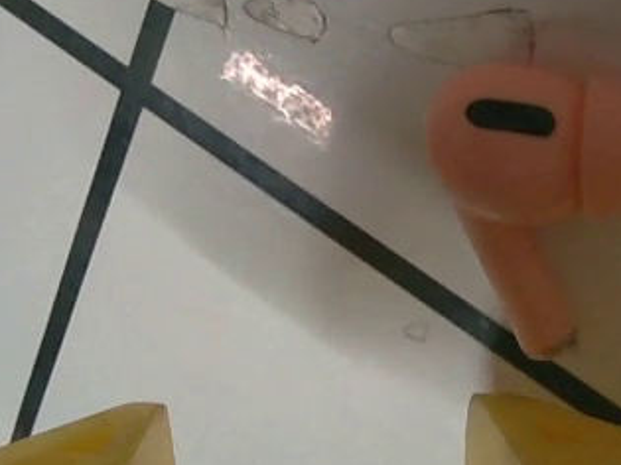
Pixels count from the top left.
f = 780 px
### Let me know the depth of the loose pink earbud at [547, 154].
Approx. 2.9 inches.

### Give me the range from the camera to point [602, 418].
Approx. 3.7 inches.

### Tell me the distance from the viewpoint to point [393, 32].
Approx. 3.2 inches.

### what's the real distance point [403, 50] to the loose pink earbud at [547, 154]
Approx. 0.8 inches.

### Tell me the distance between the camera and point [403, 50].
Approx. 3.3 inches.

### Compute the depth of point [342, 276] in camera coordinates.
Approx. 4.0 inches.

### Tell me the distance from the viewpoint to point [237, 87].
Approx. 3.7 inches.

